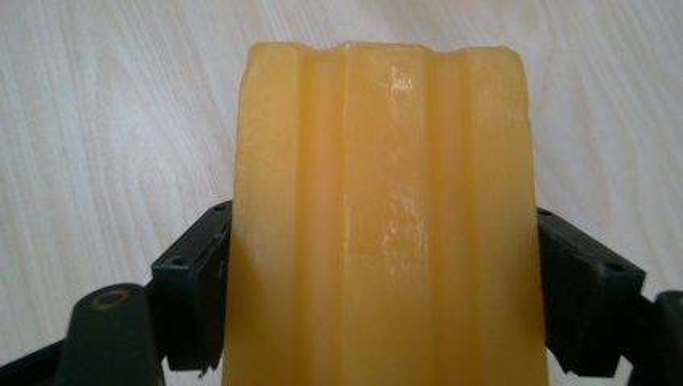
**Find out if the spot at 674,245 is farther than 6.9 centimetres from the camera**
yes

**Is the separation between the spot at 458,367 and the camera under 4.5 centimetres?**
no

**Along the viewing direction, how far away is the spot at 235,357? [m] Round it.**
Approximately 0.07 metres.

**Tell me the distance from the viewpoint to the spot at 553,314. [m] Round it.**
It's 0.07 metres away.

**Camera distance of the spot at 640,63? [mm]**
Depth: 159 millimetres.

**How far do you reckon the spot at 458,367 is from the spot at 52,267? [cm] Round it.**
It comes to 15 centimetres.

